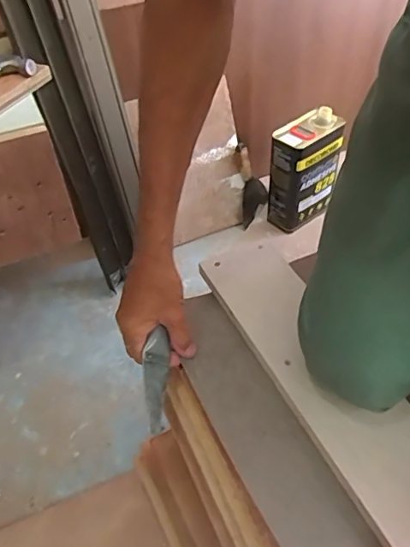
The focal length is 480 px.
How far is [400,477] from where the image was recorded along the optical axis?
43.2cm

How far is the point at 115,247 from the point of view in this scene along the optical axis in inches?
41.36

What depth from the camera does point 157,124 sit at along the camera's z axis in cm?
42.1

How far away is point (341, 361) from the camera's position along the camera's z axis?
416 mm

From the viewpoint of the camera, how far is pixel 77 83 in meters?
0.875

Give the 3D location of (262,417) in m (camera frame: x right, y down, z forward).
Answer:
(0.059, 0.148, 0.492)

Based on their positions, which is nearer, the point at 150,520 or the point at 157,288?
the point at 157,288

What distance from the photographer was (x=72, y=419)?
34.80 inches

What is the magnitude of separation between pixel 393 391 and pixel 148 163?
0.295 meters

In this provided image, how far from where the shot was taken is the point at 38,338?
3.345 ft

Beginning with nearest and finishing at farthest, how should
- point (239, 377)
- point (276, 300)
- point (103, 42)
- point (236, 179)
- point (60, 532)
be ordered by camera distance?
point (239, 377)
point (276, 300)
point (60, 532)
point (103, 42)
point (236, 179)

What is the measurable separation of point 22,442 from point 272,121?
0.957 metres

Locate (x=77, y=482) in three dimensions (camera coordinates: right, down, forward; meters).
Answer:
(-0.216, 0.353, 0.805)

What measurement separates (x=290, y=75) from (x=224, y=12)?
2.941 ft

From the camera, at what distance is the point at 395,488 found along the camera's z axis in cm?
42.6

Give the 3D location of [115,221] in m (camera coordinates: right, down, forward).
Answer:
(-0.192, -0.111, 1.028)

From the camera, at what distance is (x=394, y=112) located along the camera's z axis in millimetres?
403

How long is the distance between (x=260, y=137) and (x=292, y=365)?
0.893 m

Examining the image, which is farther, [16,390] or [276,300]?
[16,390]

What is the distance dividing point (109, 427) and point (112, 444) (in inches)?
1.35

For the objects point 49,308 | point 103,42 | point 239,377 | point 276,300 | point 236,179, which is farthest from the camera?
point 236,179

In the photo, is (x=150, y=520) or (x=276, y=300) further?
(x=150, y=520)

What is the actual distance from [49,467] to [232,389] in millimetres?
480
